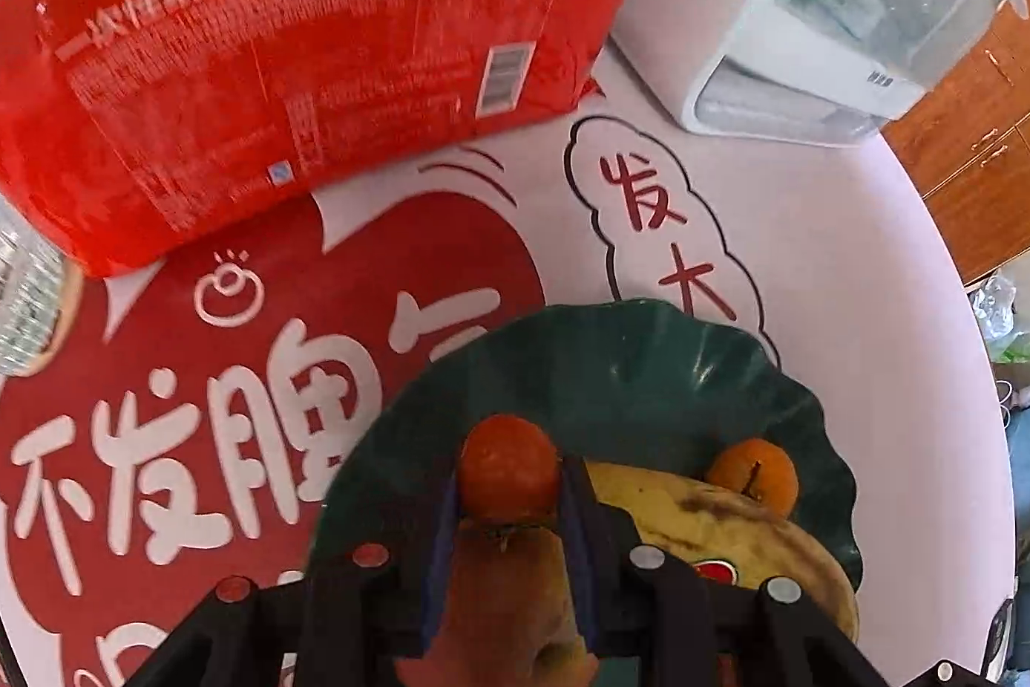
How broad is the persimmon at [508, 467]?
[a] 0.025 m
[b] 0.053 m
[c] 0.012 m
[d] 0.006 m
[a] 0.025 m
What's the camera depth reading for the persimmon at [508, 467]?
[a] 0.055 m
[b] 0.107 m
[b] 0.107 m
